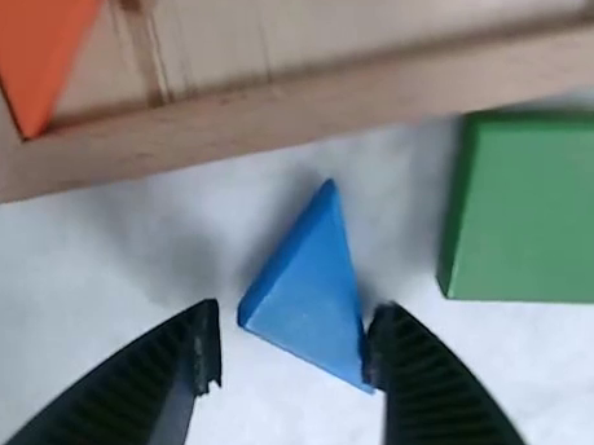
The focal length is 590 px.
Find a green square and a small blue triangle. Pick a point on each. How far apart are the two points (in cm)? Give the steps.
Green square: at (544, 207), depth ~ 10.8 cm
Small blue triangle: at (304, 293), depth ~ 11.7 cm
Difference across the image ~ 4.5 cm
Depth difference = 11.7 - 10.8 = 0.9 cm
Straight-line distance = sqrt(difference across the image**2 + depth difference**2) = sqrt(4.5**2 + 0.9**2) = 4.6 cm
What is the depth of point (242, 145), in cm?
10.7
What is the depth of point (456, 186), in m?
0.11
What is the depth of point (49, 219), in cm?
12.0
